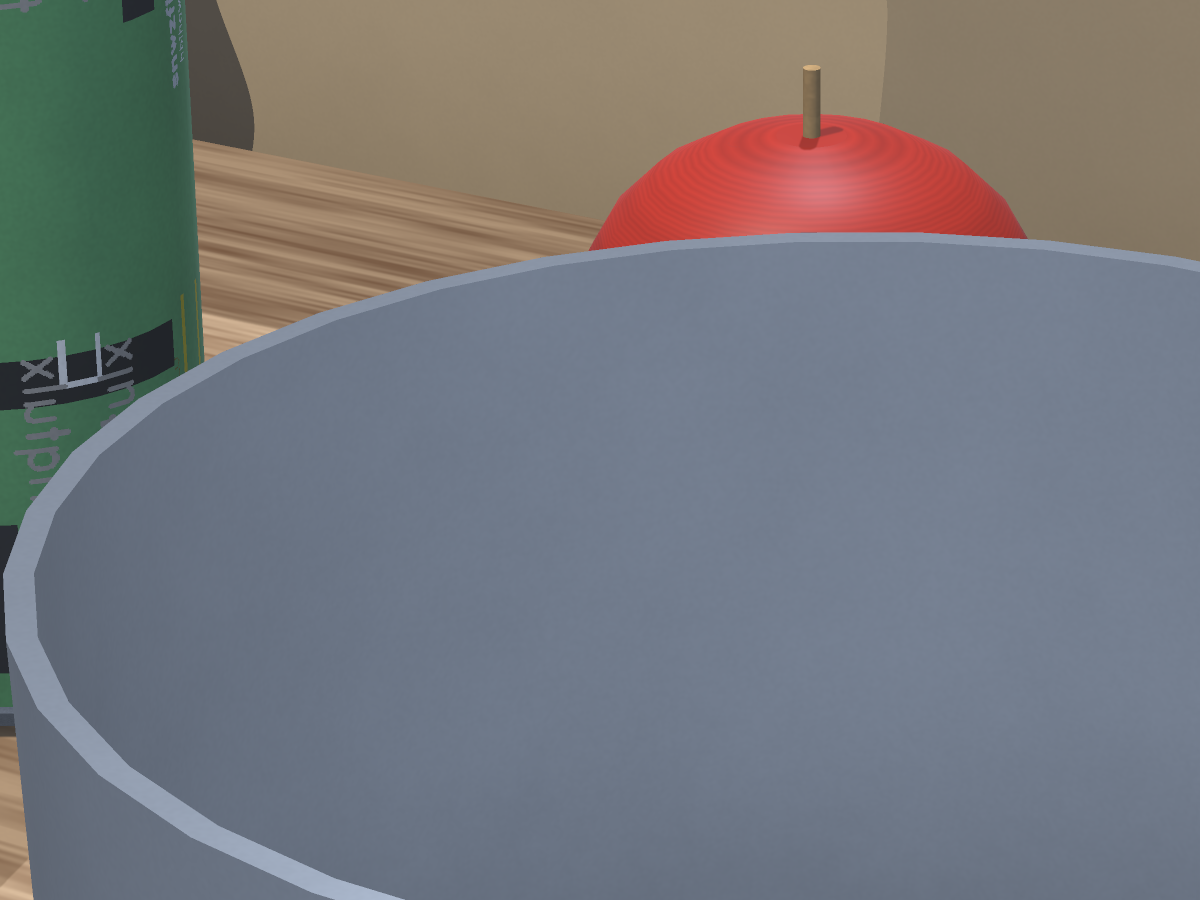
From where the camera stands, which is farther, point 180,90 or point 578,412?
point 180,90

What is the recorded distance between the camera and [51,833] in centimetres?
41.2

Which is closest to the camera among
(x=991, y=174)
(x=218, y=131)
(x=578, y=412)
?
(x=578, y=412)

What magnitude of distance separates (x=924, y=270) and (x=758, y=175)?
0.116 m

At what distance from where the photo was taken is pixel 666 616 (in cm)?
52.8

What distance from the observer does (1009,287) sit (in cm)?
51.2

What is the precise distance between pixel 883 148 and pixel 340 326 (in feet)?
0.522

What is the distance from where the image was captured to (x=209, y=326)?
2.446 ft

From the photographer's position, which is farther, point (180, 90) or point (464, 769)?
point (180, 90)

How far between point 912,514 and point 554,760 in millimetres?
52

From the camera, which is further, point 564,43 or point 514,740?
point 564,43

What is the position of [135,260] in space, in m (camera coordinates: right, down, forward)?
(-0.062, -0.025, 0.591)

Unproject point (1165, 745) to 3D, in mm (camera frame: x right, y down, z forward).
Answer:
(67, 35, 525)

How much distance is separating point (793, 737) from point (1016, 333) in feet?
0.192

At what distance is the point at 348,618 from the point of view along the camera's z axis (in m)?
0.506

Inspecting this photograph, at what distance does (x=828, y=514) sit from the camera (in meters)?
0.525

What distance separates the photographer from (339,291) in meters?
0.759

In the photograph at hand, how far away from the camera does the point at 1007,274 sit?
511 mm

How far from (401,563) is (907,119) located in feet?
0.854

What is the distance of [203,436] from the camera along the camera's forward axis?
18.87 inches

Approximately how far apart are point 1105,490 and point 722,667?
5.1 cm

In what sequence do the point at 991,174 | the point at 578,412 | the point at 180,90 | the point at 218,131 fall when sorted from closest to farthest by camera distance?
the point at 578,412, the point at 180,90, the point at 991,174, the point at 218,131

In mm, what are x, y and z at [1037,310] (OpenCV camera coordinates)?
(50, -16, 512)
